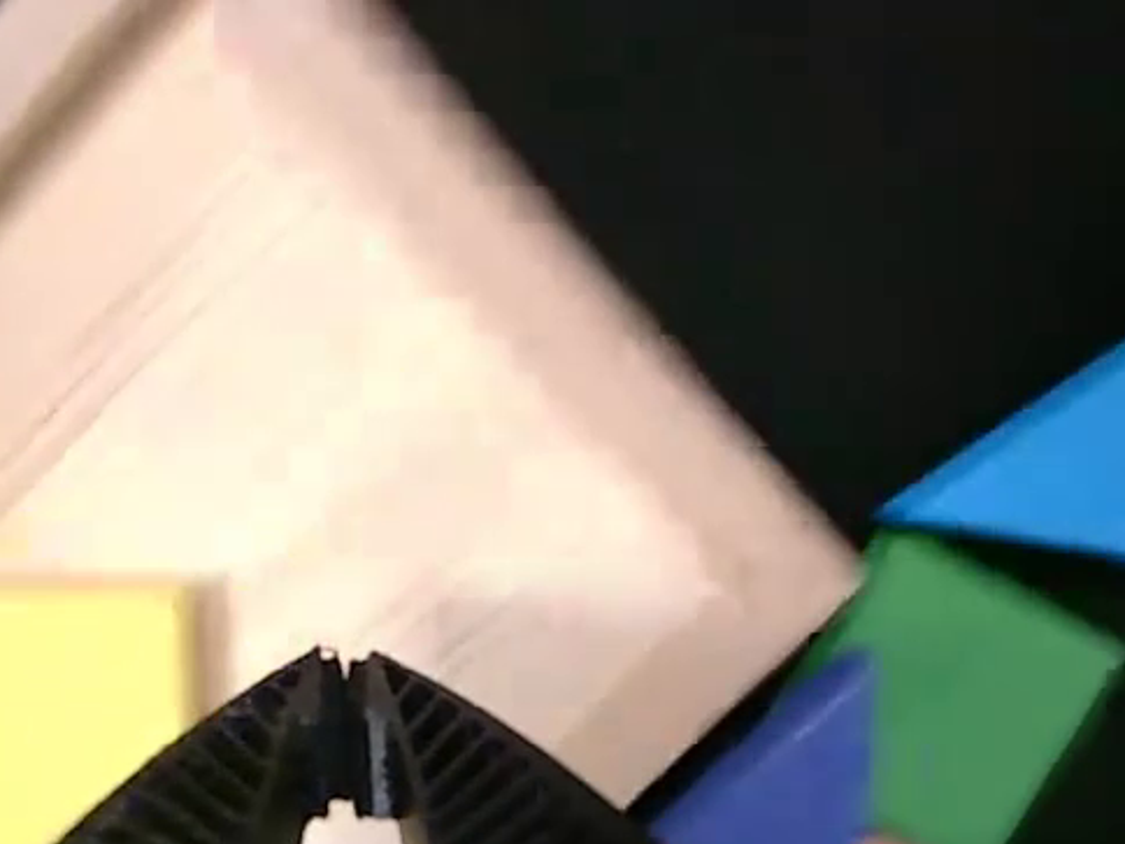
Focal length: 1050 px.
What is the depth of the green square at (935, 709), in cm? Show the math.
Actual size ≈ 3.7 cm
Edges: (874, 815), (1010, 582)
Size in the image = √((1010 − 874)² + (815 − 582)²) = 270 px
Depth = focal length × actual size ÷ size in the image = 1050 × 3.7 ÷ 270 = 14.4 cm
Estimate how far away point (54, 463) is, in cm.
13.9
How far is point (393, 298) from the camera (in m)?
0.138
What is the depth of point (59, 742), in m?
0.146
